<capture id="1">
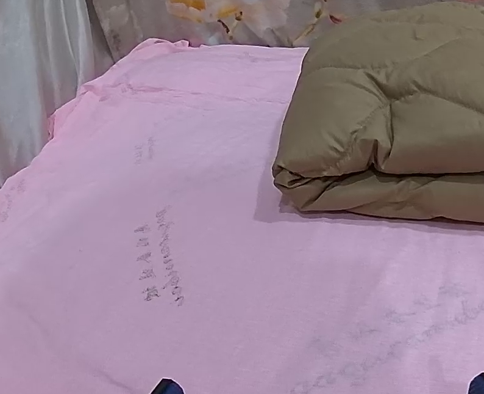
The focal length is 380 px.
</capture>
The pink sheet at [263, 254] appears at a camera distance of 22 cm.
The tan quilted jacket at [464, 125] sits 18 cm from the camera.
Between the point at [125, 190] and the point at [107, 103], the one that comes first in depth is the point at [125, 190].
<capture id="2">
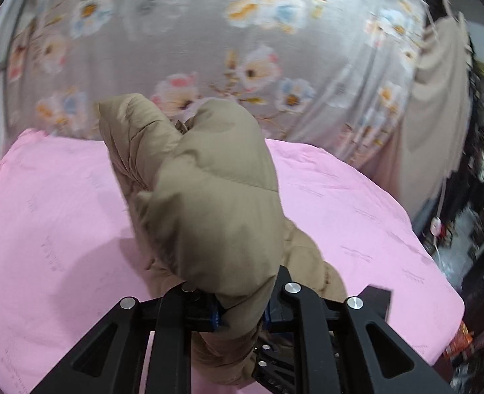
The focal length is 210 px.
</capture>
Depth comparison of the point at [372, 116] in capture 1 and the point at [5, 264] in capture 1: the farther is the point at [5, 264] in capture 1.
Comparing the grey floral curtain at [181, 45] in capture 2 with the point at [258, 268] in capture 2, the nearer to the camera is the point at [258, 268] in capture 2.
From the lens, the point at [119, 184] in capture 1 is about 38 cm away.
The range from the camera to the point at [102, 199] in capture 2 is 46 cm.
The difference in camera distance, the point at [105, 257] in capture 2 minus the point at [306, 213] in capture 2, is -24 cm.
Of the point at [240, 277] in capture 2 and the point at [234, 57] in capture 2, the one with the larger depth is the point at [234, 57] in capture 2.
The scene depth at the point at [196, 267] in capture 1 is 23 cm.
